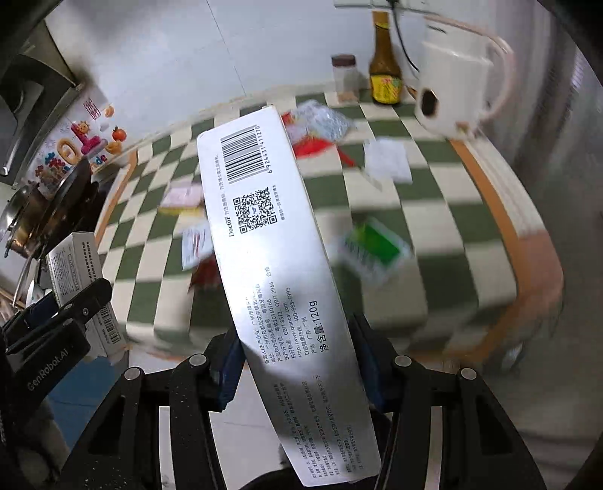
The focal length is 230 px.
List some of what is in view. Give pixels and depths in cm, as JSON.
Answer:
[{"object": "checkered table", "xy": [433, 196], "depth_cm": 29.3}, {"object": "long white carton", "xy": [279, 264], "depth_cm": 9.5}]

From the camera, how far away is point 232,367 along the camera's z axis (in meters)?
0.078

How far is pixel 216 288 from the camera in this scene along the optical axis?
29.3 cm

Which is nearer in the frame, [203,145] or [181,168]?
[203,145]

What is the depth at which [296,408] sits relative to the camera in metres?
0.087

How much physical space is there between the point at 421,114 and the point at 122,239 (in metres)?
0.672

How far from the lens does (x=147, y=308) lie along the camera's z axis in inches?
11.88

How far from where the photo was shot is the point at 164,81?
1.304ft

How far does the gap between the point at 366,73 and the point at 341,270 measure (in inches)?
20.19

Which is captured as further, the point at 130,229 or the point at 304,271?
the point at 130,229

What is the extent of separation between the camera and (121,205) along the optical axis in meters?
0.463

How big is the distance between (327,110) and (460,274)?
1.280 feet

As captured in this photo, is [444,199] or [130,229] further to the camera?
[130,229]

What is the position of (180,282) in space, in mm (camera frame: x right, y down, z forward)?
(-174, 39, 310)

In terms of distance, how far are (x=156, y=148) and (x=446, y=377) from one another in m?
0.764

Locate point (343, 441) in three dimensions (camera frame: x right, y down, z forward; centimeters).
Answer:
(2.1, 8.7, 8.3)

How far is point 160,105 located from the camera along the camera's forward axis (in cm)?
45.9

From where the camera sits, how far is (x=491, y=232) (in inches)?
9.69
